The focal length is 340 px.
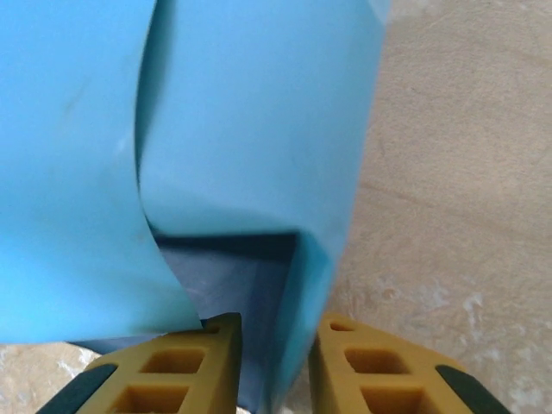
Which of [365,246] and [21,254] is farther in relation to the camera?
[365,246]

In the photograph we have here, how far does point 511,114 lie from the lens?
9.4 centimetres

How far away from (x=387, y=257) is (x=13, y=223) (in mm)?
90

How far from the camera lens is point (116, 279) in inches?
2.59

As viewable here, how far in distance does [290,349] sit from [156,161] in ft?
0.20

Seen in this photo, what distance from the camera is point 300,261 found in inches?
3.76

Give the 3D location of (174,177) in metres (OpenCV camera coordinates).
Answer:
(-0.018, -0.005, 0.062)

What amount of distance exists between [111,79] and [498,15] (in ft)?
0.34

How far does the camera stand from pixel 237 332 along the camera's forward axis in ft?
0.28

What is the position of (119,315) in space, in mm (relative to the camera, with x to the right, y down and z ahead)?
(-32, 23, 71)

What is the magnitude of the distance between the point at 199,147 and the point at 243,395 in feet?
0.28

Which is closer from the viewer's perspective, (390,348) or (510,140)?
(390,348)

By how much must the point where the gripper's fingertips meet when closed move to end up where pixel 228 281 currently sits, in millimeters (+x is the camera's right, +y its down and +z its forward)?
(-15, -9, 15)

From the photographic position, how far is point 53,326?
71 millimetres

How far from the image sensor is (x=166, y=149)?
6.2 cm

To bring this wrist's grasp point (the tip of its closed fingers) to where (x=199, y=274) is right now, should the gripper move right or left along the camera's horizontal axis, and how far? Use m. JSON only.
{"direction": "left", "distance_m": 0.024}

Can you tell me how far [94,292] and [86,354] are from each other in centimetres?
7.2

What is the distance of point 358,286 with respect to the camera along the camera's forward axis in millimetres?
102

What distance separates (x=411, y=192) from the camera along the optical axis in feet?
0.33

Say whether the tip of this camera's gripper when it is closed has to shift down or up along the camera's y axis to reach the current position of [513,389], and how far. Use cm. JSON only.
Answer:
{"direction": "down", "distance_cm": 1.8}

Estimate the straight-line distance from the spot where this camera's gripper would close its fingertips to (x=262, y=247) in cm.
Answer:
2.4

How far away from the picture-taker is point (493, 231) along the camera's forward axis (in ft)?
0.31

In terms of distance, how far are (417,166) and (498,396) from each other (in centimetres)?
6.9

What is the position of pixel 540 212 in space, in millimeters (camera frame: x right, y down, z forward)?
(74, 2, 93)
